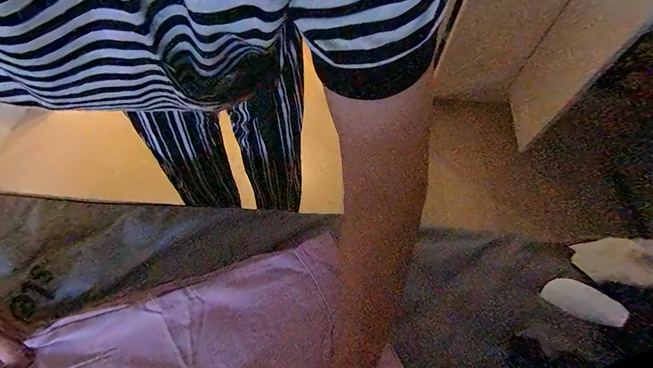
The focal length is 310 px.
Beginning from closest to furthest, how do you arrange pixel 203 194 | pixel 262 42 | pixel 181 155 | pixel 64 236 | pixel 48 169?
pixel 262 42 < pixel 64 236 < pixel 181 155 < pixel 203 194 < pixel 48 169

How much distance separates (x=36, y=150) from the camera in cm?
138.1

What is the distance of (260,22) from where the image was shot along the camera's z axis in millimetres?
162

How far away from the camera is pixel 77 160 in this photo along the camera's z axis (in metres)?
1.48

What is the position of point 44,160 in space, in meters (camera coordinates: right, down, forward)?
(-1.269, -0.106, 1.383)

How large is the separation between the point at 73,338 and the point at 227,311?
0.19 meters

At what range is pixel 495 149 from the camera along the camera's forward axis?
53.0cm

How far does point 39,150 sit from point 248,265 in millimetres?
1544

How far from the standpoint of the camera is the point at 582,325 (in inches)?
16.73

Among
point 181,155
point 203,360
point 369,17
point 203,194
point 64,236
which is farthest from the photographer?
point 203,194

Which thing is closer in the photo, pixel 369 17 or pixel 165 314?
pixel 369 17

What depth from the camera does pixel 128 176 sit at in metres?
1.60

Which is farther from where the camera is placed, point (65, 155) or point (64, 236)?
point (65, 155)

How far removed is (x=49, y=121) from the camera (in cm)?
145.2

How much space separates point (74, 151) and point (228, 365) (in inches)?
62.74

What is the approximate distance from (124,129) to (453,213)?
5.685 feet

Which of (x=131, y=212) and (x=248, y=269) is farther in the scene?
(x=131, y=212)

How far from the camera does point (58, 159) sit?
142.5 centimetres

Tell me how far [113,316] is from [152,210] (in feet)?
0.55

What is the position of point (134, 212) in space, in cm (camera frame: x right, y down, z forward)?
(-31.4, 4.7, 50.2)

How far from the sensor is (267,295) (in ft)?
1.40

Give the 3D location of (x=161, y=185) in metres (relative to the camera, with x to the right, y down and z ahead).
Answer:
(-0.904, 0.008, 1.687)

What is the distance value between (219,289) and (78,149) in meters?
1.54
